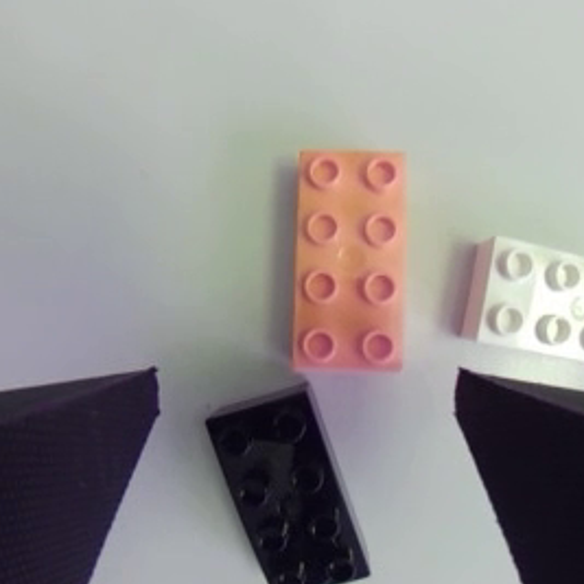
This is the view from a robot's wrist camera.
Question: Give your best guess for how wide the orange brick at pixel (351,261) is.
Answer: 0.031 metres

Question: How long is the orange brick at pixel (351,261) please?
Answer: 0.062 metres

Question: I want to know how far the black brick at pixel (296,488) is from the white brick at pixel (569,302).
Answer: 0.096 metres

